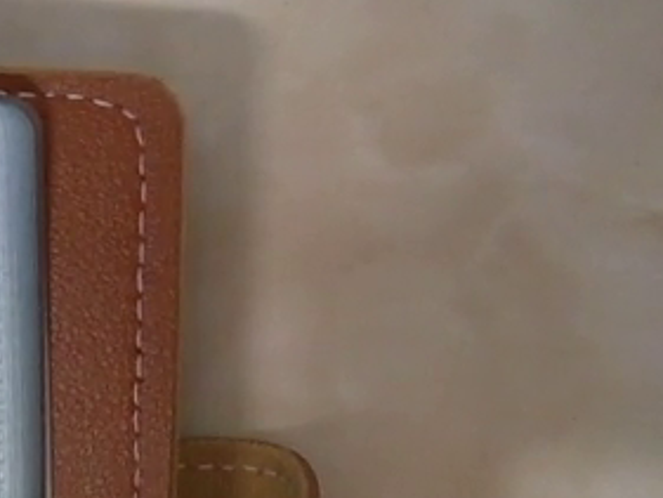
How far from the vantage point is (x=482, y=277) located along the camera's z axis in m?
0.103

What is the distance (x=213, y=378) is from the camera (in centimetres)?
10.6

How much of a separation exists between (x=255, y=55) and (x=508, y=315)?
0.040 m

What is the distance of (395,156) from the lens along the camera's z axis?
3.96 inches

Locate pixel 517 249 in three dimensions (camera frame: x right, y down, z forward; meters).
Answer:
(0.020, 0.000, 0.103)

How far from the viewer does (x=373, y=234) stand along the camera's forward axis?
102 millimetres

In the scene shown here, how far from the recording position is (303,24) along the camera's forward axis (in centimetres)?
9.8

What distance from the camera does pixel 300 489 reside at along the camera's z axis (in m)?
0.105

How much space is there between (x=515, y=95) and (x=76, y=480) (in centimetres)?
6.1

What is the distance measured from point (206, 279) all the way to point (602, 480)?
0.168 ft

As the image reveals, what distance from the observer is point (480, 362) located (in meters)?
0.105

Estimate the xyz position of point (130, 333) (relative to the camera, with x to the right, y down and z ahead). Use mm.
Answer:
(-20, 9, 94)

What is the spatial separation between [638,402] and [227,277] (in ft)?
0.160

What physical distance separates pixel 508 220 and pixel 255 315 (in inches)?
1.17

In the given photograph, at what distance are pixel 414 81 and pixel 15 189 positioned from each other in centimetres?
4.2

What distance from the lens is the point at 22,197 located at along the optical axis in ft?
0.283

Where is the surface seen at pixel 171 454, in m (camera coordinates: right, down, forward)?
(-0.017, 0.022, 0.098)

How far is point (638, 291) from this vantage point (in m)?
0.104
